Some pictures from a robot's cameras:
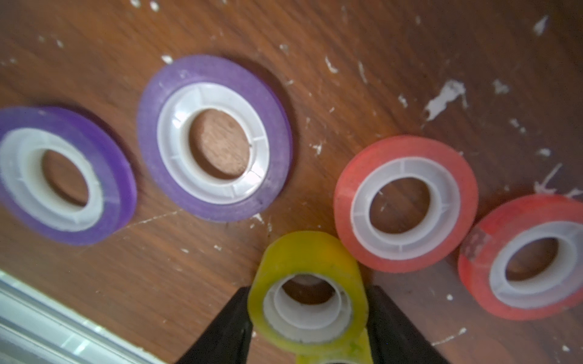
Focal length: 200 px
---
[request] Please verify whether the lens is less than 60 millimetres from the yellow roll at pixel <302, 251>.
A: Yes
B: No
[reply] B
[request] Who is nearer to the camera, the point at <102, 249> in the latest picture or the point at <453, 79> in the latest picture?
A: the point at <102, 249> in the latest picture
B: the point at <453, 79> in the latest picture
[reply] B
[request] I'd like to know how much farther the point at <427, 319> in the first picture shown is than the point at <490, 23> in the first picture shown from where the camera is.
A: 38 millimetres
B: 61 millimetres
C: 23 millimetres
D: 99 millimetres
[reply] A
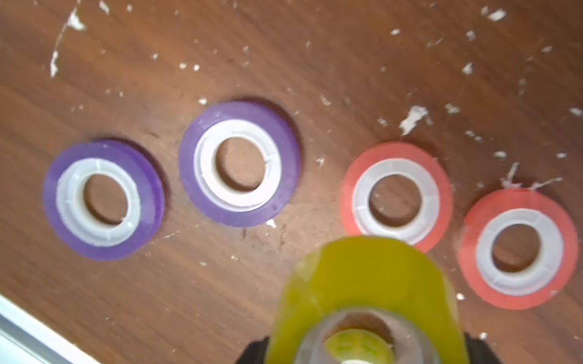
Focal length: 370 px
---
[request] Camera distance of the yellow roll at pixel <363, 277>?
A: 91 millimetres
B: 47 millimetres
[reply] A
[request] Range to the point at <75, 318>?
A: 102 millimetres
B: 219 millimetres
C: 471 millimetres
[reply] B
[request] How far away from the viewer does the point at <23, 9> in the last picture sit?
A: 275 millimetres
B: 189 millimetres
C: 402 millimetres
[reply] B
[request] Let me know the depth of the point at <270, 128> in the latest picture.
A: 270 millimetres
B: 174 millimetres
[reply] B
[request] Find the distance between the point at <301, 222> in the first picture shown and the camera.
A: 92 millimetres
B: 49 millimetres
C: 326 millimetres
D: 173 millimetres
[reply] A
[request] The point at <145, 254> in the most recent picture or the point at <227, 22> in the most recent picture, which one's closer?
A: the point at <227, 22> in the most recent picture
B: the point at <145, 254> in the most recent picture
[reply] A
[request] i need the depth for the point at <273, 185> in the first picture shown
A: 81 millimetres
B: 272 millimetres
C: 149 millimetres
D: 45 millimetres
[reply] A
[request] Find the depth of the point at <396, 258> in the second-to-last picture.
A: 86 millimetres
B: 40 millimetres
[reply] A
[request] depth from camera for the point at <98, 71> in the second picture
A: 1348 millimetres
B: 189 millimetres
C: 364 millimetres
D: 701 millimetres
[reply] B
